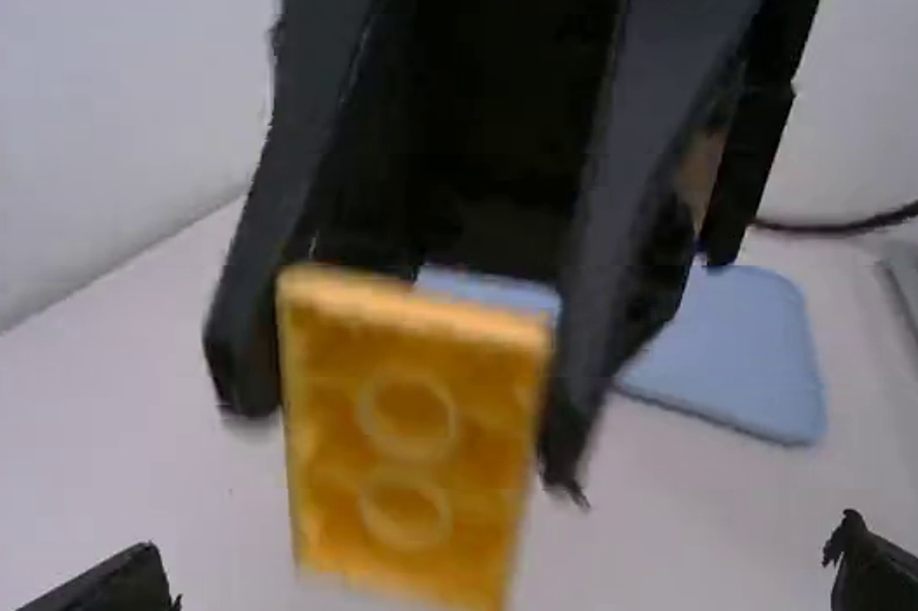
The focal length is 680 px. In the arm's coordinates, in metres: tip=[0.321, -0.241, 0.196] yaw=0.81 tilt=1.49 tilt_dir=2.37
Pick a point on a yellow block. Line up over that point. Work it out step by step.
Yellow block: pixel (411, 453)
Going straight down, the gripper lands at: (501, 575)
Error right in the image ≈ -0.013 m
Error up in the image ≈ -0.005 m, ignoring height (the point only appears above the landing spot because of the viewpoint)
Image right, in the arm's axes = (cos(yaw), sin(yaw)) = (cos(0.81), sin(0.81)) = (0.689, 0.724)
Image up, in the arm's axes = (-sin(yaw), cos(yaw)) = (-0.724, 0.689)
Move = error right × image right + error up × image up = -0.013 × (0.689, 0.724) + (-0.005) × (-0.724, 0.689) = (-0.005, -0.013) m
Goal = tip + move = (0.321, -0.241) + (-0.005, -0.013) = (0.316, -0.254) m
Length of the move = √((-0.005)² + (-0.013)²) = 0.014 m
Lined up to begin with (within 0.02 m)? 0.014 < 0.02, so yes
